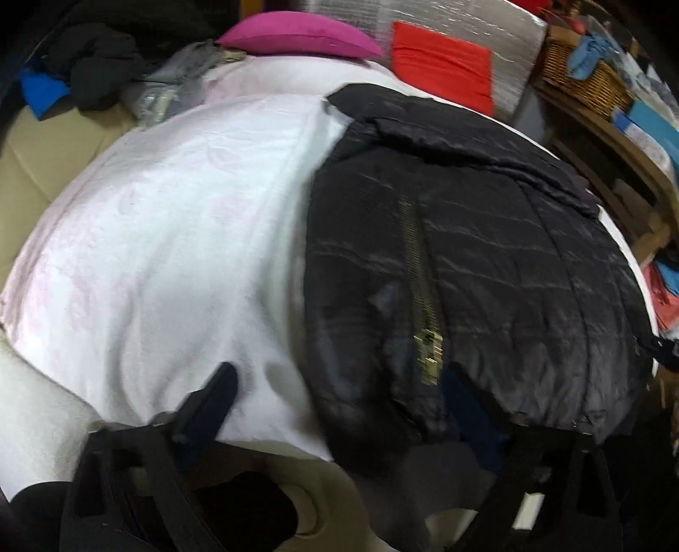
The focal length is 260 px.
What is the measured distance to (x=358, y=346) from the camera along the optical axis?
138 mm

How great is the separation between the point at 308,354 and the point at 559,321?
7.89 inches

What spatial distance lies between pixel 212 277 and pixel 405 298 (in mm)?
133

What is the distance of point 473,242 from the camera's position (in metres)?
0.190

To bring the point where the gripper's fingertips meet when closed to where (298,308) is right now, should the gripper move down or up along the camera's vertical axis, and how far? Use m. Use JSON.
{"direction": "up", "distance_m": 0.024}

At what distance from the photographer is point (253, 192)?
0.725 ft

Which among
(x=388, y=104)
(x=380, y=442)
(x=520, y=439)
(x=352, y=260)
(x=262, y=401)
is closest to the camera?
(x=520, y=439)

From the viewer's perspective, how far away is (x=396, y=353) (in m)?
0.139

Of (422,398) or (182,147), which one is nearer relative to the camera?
(422,398)

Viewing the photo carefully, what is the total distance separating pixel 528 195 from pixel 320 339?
0.991 feet

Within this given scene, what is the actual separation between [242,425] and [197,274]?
0.111 meters

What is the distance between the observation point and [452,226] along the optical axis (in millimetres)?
197

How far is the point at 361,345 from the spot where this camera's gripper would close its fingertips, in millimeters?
16

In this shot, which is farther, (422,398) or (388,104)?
(388,104)

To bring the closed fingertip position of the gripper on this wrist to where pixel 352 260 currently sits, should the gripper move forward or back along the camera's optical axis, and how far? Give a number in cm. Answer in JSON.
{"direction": "forward", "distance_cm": 3.2}

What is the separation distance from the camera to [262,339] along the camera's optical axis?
14.6 centimetres

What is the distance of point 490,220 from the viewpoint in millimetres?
211

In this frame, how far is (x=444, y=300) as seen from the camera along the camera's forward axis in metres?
0.158

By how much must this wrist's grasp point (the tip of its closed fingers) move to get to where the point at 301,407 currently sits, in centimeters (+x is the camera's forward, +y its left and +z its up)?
(0.3, 2.0, -3.0)

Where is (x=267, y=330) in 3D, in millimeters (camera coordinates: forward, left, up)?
(149, 42, -23)

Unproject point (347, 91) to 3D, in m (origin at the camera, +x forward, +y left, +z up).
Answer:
(0.302, -0.014, 0.296)

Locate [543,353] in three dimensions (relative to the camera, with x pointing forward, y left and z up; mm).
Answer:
(140, -148, -44)

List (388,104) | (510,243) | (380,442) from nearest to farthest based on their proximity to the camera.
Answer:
(380,442)
(510,243)
(388,104)

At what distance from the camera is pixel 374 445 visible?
116mm

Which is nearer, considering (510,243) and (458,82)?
(510,243)

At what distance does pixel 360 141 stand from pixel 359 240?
13.5 cm

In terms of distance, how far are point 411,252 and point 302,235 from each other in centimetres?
8.4
